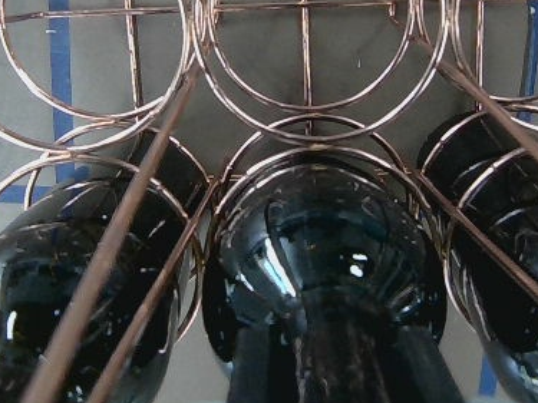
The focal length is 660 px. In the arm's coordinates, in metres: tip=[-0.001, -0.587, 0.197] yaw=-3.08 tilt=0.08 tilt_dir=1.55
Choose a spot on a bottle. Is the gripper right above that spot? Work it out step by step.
Bottle: pixel (518, 207)
Going straight down, the gripper lands at: (310, 173)
Error right in the picture ≈ 0.067 m
Error up in the picture ≈ 0.017 m, ignoring height (the point only appears below the landing spot because of the viewpoint)
Picture right, in the arm's axes = (cos(yaw), sin(yaw)) = (cos(-3.08), sin(-3.08)) = (-0.998, -0.062)
Picture up, in the arm's axes = (-sin(yaw), cos(yaw)) = (0.062, -0.998)
Move = error right × picture right + error up × picture up = 0.067 × (-0.998, -0.062) + 0.017 × (0.062, -0.998) = (-0.066, -0.021) m
Goal = tip + move = (-0.001, -0.587) + (-0.066, -0.021) = (-0.067, -0.608) m
Length of the move = √((-0.066)² + (-0.021)²) = 0.069 m
Lined up (within 0.02 m)? 0.069 ≥ 0.02, so no
